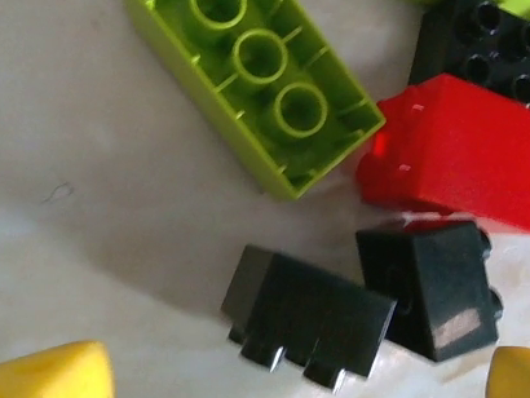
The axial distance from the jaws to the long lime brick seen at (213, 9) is 63 millimetres.
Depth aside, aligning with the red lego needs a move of 38 millimetres to the right and 25 millimetres up.
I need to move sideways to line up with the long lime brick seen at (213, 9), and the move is 21 millimetres to the left.
